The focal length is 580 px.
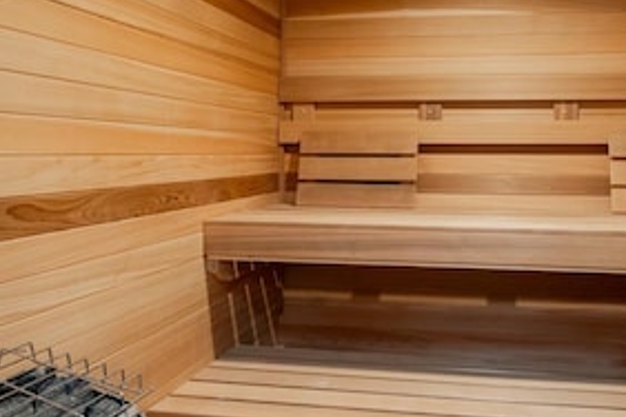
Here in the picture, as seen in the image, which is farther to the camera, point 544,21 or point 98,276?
point 544,21

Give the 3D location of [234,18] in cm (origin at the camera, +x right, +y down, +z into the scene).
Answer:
(-31, -80, 248)

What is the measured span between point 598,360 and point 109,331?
1968 millimetres

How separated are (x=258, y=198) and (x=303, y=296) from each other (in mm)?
538

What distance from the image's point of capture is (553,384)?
6.83ft

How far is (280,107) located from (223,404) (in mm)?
1450

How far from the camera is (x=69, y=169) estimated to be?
65.8 inches

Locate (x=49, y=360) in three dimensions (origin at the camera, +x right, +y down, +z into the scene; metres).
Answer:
(-0.64, 0.37, 1.68)

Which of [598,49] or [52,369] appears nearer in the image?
[52,369]

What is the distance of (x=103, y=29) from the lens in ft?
5.80

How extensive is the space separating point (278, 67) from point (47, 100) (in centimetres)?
150

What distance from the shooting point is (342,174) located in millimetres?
2778

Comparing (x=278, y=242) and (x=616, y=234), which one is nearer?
(x=616, y=234)

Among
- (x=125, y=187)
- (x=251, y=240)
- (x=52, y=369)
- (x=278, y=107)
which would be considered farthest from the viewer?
(x=278, y=107)

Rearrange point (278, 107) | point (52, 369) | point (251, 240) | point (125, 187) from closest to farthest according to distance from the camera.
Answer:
1. point (52, 369)
2. point (125, 187)
3. point (251, 240)
4. point (278, 107)

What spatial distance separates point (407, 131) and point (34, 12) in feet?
5.29

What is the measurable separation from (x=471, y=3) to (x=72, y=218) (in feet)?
6.21

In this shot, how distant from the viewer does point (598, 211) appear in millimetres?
2442

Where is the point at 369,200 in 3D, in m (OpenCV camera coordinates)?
(0.28, -0.05, 2.72)

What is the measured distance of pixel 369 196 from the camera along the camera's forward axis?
2722 mm

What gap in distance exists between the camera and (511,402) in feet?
6.50

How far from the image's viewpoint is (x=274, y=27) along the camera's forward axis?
2.87 metres

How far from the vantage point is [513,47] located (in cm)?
254
